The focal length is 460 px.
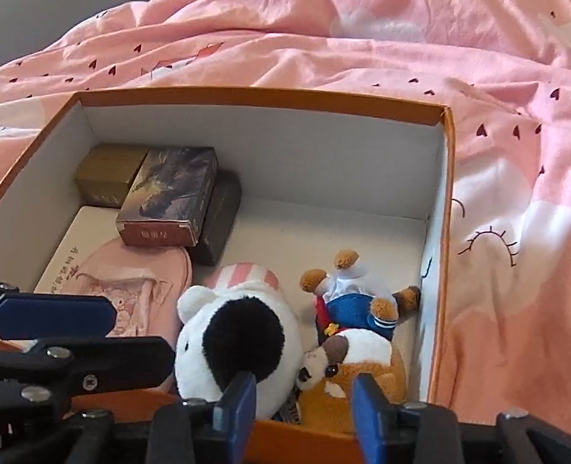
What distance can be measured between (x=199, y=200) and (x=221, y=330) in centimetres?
13.5

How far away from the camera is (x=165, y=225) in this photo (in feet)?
1.007

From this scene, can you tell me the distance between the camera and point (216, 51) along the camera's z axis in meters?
0.577

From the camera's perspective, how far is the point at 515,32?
1.619 feet

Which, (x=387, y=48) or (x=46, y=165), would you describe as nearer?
(x=46, y=165)

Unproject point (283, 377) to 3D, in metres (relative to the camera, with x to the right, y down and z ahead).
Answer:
(-0.001, 0.071, 0.217)

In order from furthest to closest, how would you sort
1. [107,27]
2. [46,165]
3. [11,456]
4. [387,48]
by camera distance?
1. [107,27]
2. [387,48]
3. [46,165]
4. [11,456]

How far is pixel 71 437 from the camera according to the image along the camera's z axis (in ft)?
0.248

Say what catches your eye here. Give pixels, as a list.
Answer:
- brown plush (351,371)

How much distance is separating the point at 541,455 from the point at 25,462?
0.102 metres

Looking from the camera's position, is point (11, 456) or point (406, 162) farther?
point (406, 162)

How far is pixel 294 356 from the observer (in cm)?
22.6

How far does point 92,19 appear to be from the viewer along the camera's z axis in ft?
2.161

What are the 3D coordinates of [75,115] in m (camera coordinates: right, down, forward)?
(-0.177, -0.101, 0.351)

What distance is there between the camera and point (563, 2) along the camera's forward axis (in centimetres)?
55.3

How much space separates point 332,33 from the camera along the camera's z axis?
60.6 cm

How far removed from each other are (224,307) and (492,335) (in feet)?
0.622

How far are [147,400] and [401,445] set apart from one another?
0.449ft
